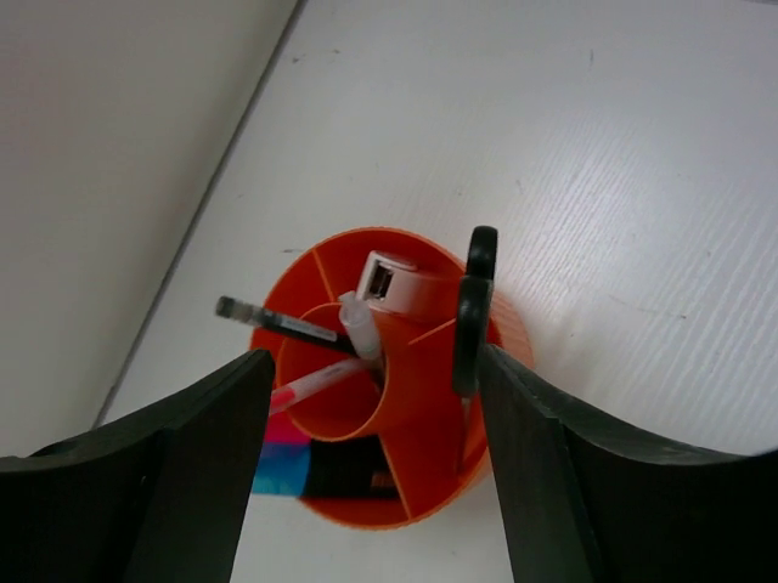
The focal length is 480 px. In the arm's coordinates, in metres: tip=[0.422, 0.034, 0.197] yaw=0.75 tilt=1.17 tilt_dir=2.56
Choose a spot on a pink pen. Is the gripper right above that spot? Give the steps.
Pink pen: pixel (325, 377)
Where the gripper would land: (521, 381)
Gap right in the picture ≈ -0.064 m
Gap up in the picture ≈ -0.001 m
Picture right, in the arm's axes = (cos(yaw), sin(yaw)) = (cos(0.75), sin(0.75)) = (0.732, 0.682)
Picture up, in the arm's axes = (-sin(yaw), cos(yaw)) = (-0.682, 0.732)
Move = gap right × picture right + gap up × picture up = -0.064 × (0.732, 0.682) + (-0.001) × (-0.682, 0.732) = (-0.046, -0.044) m
New position = tip + move = (0.422, 0.034) + (-0.046, -0.044) = (0.376, -0.010) m
Length of the move = √((-0.046)² + (-0.044)²) = 0.064 m
Lined up (within 0.02 m)? 0.064 ≥ 0.02, so no
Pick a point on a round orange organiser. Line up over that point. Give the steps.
Round orange organiser: pixel (415, 415)
Where the gripper would land: (521, 381)
Gap right in the picture ≈ -0.030 m
Gap up in the picture ≈ -0.019 m
Picture right, in the arm's axes = (cos(yaw), sin(yaw)) = (cos(0.75), sin(0.75)) = (0.732, 0.682)
Picture up, in the arm's axes = (-sin(yaw), cos(yaw)) = (-0.682, 0.732)
Move = gap right × picture right + gap up × picture up = -0.030 × (0.732, 0.682) + (-0.019) × (-0.682, 0.732) = (-0.009, -0.034) m
New position = tip + move = (0.422, 0.034) + (-0.009, -0.034) = (0.413, 0.000) m
Length of the move = √((-0.009)² + (-0.034)²) = 0.035 m
Lined up already (within 0.02 m)? 0.035 ≥ 0.02, so no
